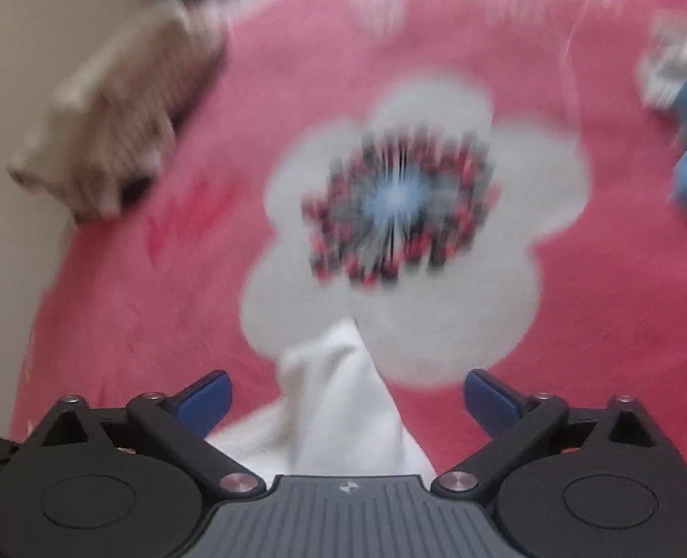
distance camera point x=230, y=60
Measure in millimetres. 455 millimetres.
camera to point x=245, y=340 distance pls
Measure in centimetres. 26.9 centimetres.
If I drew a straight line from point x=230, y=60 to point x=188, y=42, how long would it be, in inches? 4.2 inches.
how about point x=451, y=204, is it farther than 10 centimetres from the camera Yes.
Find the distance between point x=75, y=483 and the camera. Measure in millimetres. 46 millimetres.
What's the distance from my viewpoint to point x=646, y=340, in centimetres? 15.9 centimetres.
